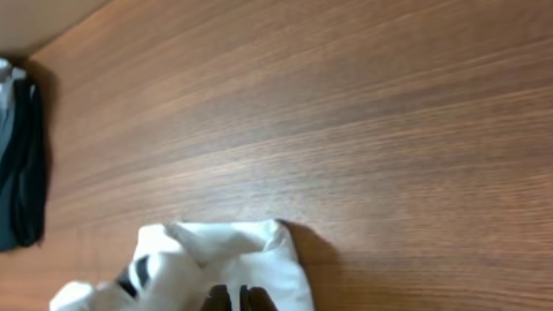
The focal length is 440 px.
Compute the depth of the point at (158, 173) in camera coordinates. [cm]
Around 44.1 cm.
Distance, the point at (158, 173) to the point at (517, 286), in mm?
That's roughly 322 mm.
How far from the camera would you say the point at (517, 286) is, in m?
That's 0.253 m.
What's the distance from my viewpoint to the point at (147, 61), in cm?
The camera is 47.6 cm from the point at (147, 61).
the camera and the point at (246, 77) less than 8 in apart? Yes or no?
no
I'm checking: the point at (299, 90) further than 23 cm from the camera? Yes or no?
yes
